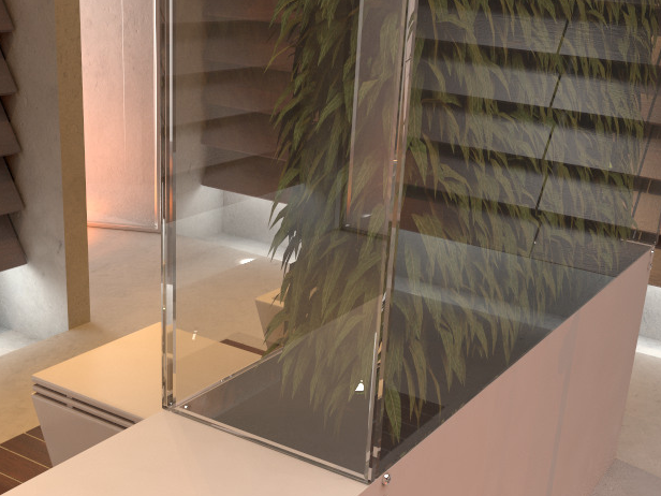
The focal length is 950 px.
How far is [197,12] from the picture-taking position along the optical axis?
1.19 meters

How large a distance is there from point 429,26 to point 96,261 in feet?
9.93

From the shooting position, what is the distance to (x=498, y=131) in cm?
133

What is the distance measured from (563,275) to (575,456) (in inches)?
23.8

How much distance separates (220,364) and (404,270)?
0.31m

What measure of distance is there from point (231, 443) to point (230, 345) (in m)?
0.14

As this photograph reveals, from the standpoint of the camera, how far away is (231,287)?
1.26 m

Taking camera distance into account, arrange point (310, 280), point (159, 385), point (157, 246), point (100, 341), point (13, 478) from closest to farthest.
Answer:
point (310, 280) → point (159, 385) → point (13, 478) → point (100, 341) → point (157, 246)

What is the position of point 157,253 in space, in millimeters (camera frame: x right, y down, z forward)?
(-732, 27, 4047)

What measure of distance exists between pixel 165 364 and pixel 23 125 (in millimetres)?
1968

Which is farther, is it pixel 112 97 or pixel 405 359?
pixel 112 97

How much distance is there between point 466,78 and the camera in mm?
1200

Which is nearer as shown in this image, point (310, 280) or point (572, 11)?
point (310, 280)

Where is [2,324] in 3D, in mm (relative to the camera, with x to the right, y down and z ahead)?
(-1160, 273, 3391)

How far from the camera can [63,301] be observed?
125 inches

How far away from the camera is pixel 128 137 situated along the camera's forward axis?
4.23 meters

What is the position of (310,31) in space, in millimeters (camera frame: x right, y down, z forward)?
(-22, -247, 1110)

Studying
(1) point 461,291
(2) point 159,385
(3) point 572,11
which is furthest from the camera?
(2) point 159,385

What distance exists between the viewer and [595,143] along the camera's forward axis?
174cm

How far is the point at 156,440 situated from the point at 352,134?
1.68ft

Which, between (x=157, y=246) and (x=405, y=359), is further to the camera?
(x=157, y=246)

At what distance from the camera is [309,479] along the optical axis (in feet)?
4.02

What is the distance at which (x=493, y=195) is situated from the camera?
53.6 inches
